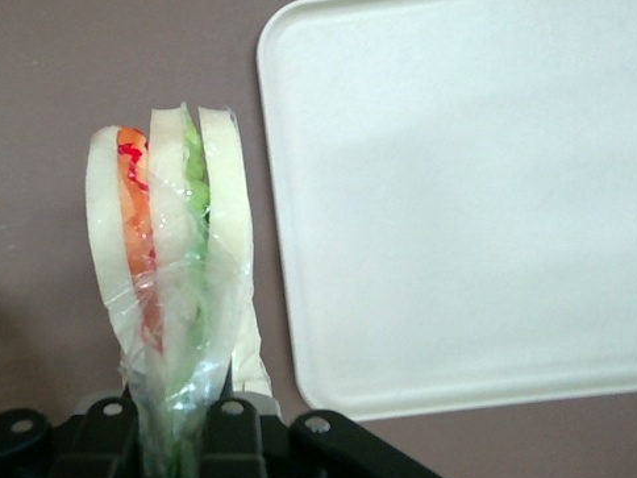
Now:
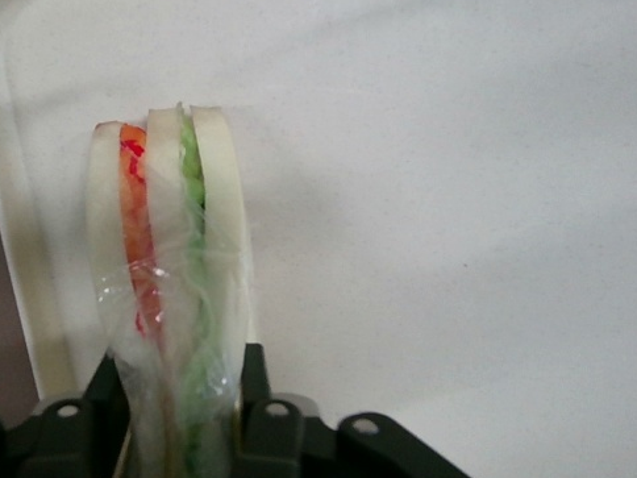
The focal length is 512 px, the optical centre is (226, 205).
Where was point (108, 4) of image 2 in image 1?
[339, 24]
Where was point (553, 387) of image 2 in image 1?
[610, 275]
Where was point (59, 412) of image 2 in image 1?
on the gripper
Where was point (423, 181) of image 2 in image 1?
[526, 137]
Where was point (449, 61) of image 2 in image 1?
[544, 64]
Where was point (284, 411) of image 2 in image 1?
on the gripper
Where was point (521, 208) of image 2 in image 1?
[589, 156]
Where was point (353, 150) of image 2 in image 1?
[483, 117]
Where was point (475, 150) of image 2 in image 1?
[560, 119]
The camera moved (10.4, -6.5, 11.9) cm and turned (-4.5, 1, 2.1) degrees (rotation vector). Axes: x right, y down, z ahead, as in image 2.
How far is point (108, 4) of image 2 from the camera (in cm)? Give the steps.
Same point in image 1: (339, 24)
Lens distortion: small
Without the rotation = (339, 24) rotated by (4.5, -1, -2.1) degrees = (325, -26)
Parallax in x = 325 - 108 = 217 px
Pixels from centre = 325 - 226 = 99 px
Depth = (focal length * move right - pixels from centre * move ahead) / parallax = (512 * 10.4 - 99 * 11.9) / 217 = (5324.8 - 1178.1) / 217 = 4146.7 / 217 = 19.1 cm
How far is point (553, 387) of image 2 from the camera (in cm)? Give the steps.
Same point in image 1: (610, 275)
Lens distortion: small
Without the rotation = (610, 275) rotated by (4.5, -1, -2.1) degrees = (595, 220)
Parallax in y = 220 - 387 = -167 px
Pixels from centre = 220 - 205 = 15 px
Depth = (focal length * move down - pixels from centre * move ahead) / parallax = (512 * (-6.5) - 15 * 11.9) / (-167) = (-3328 - 178.5) / (-167) = -3506.5 / (-167) = 21.0 cm
